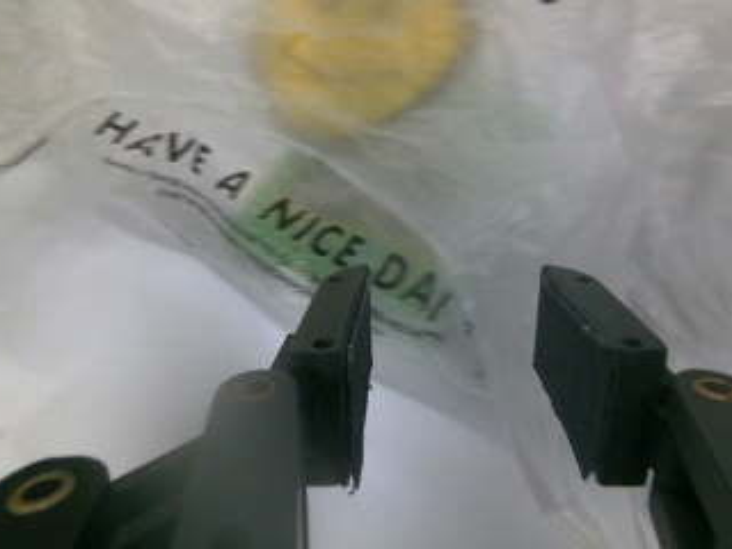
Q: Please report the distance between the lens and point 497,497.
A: About 17.9 centimetres
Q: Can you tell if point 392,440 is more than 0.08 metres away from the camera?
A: Yes
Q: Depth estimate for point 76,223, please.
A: About 27.8 centimetres
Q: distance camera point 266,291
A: About 23.5 centimetres
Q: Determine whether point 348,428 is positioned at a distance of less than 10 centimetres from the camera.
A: Yes
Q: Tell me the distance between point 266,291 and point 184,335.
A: About 4.2 centimetres
